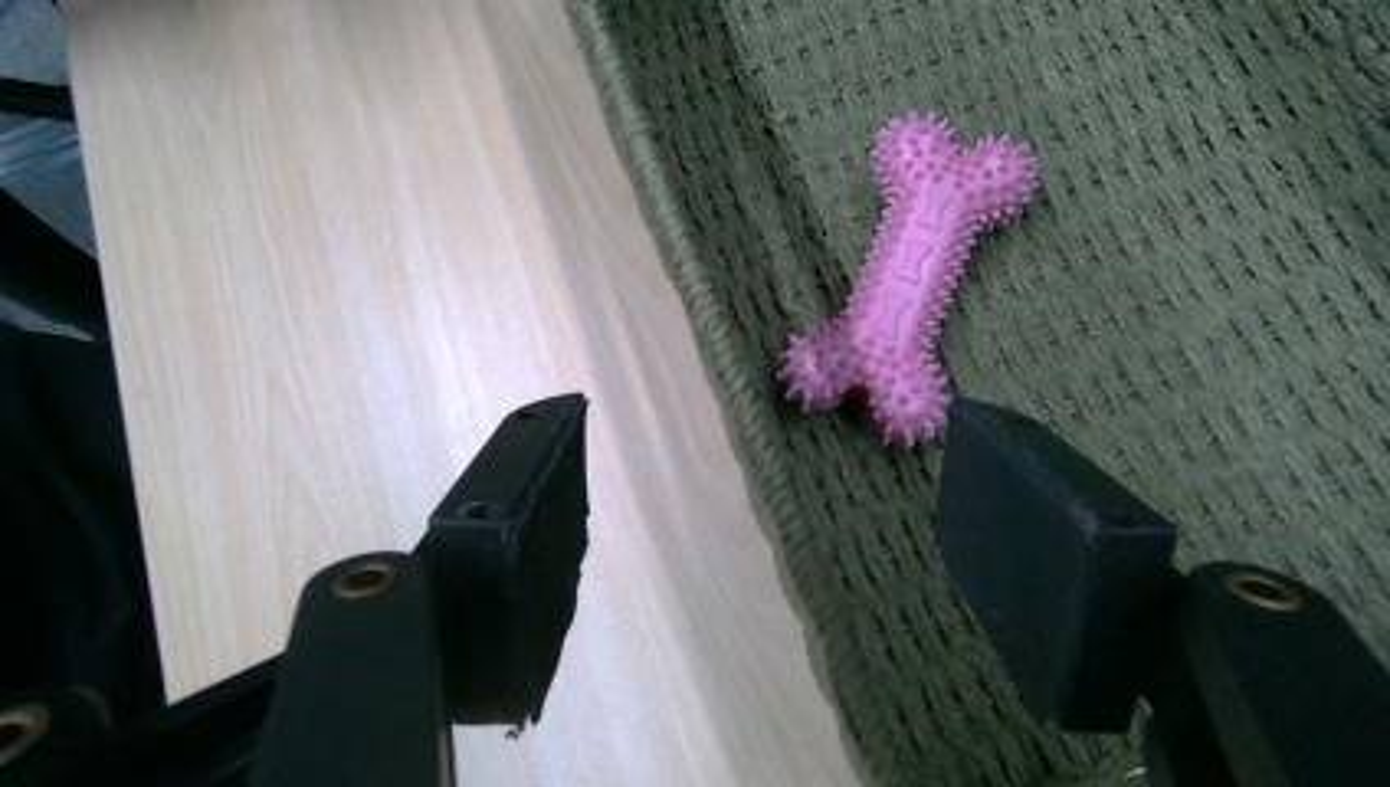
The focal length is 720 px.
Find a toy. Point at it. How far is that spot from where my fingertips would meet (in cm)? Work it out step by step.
Where the fingertips would meet: at (750, 434), depth ≈ 11.2 cm
Toy: at (909, 296), depth ≈ 23.9 cm
Ahead = object depth - fingertip depth = 23.9 - 11.2 = 12.7 cm
Right of the fingertips ≈ 6.4 cm
Down from the fingertips ≈ -3.9 cm
Straight-line distance = √(ahead² + right² + down²) = √(12.7² + 6.4² + (-3.9)²) = 14.7 cm
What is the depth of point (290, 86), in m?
0.337
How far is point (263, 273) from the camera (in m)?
0.315
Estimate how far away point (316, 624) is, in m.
0.061
